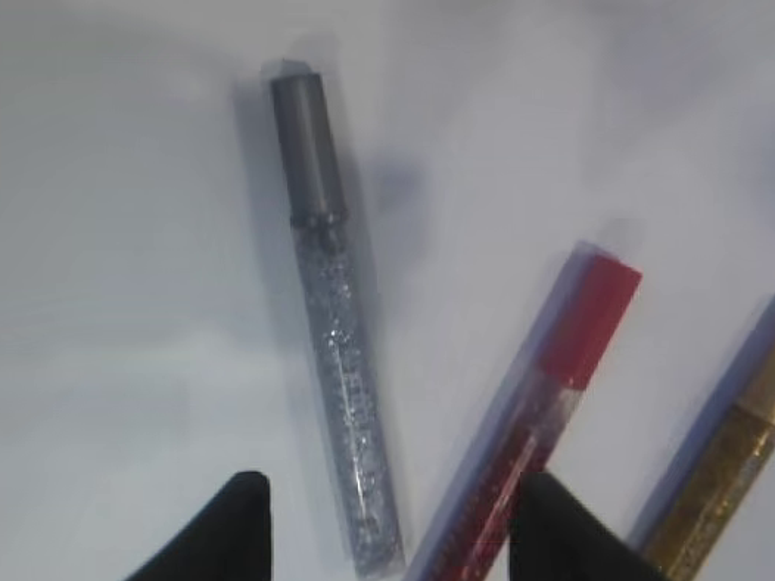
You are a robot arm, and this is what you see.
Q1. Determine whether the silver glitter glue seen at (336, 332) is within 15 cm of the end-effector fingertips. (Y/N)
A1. Y

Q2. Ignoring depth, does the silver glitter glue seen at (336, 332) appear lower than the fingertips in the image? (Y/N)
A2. N

